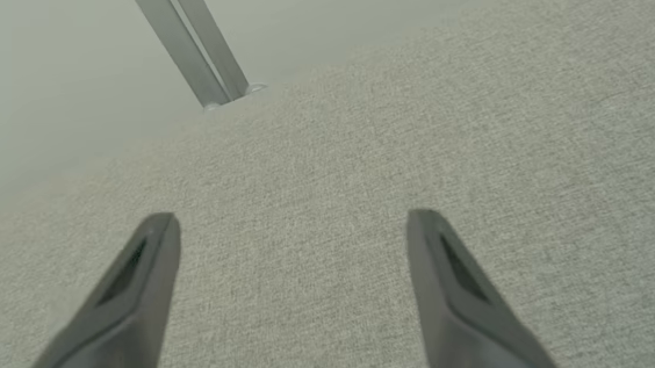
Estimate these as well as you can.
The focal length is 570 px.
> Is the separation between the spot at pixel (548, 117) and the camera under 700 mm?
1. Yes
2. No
1
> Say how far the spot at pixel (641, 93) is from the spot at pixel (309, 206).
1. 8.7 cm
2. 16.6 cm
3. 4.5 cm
2
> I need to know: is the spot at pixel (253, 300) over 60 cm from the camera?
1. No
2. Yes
1
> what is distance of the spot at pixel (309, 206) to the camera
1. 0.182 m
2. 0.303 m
2
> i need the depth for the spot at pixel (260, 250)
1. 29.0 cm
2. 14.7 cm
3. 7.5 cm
1
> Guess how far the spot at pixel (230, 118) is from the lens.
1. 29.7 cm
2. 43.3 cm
2
